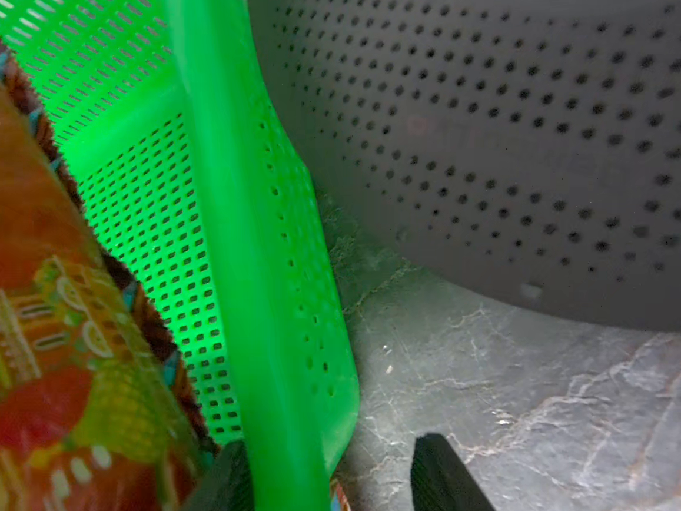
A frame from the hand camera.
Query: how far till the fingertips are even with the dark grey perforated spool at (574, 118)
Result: 2.1 cm
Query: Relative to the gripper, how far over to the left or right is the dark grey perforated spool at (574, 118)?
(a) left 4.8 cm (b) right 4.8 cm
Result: b
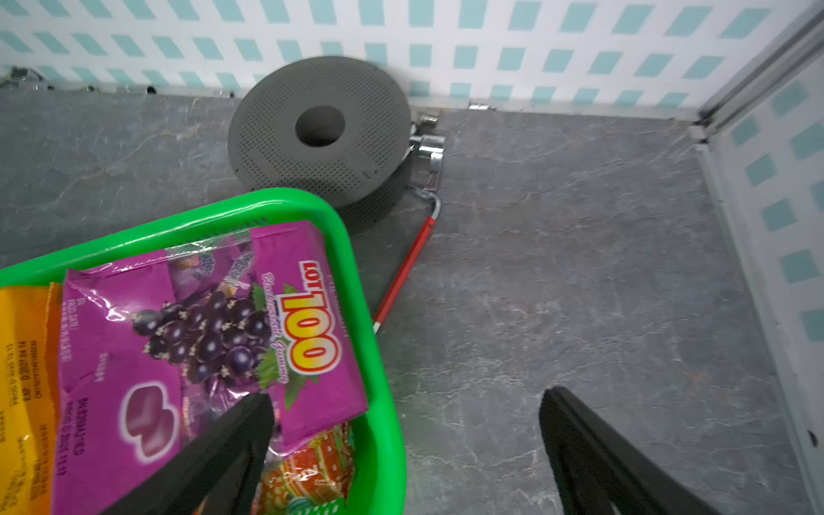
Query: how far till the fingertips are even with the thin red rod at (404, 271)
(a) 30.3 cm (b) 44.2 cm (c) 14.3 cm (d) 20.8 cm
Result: d
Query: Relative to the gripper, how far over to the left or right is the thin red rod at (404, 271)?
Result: left 0.4 cm
